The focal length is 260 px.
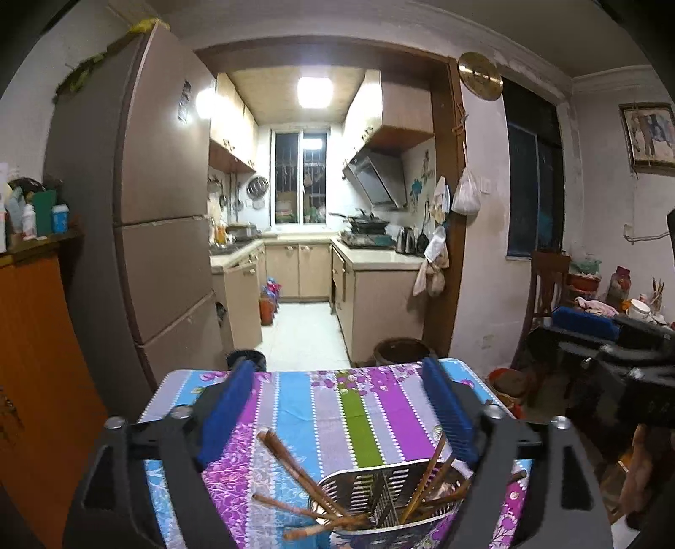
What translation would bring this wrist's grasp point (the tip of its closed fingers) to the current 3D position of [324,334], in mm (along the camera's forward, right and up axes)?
(2245, -112, -398)

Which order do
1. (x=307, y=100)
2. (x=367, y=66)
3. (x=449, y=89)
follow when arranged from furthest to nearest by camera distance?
(x=307, y=100) > (x=367, y=66) > (x=449, y=89)

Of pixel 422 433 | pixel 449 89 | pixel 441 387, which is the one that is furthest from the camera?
pixel 449 89

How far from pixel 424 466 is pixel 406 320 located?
1558 mm

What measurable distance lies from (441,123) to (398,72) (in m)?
0.450

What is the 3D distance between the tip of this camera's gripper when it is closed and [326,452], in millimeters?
340

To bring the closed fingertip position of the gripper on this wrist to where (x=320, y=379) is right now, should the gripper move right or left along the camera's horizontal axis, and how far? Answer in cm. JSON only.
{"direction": "left", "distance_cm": 3.6}

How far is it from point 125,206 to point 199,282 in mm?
516

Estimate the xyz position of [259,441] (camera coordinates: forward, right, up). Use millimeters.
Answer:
(382, -134, -268)

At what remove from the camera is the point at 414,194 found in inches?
74.63

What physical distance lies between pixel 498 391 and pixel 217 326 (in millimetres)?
1687

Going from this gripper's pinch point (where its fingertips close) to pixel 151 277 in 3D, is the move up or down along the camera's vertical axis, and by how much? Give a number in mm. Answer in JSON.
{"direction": "up", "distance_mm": 66}

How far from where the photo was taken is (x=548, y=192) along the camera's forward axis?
1391 mm

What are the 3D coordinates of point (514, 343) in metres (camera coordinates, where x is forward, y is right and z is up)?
(1.589, 1.341, -0.416)

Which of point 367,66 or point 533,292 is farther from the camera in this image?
point 533,292

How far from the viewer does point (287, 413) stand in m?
0.459

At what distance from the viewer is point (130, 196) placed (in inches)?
20.18

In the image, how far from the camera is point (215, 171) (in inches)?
96.96

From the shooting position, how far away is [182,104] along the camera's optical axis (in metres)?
0.639

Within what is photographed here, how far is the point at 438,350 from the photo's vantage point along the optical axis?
1.587 meters

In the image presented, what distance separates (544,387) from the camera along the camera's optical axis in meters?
1.333

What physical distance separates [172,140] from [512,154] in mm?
1844

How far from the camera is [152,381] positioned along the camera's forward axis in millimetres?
633

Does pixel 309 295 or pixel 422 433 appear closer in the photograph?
pixel 422 433

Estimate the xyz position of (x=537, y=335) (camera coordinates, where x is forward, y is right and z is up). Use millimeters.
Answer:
(1414, 1425, -342)

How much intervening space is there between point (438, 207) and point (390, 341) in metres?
0.889
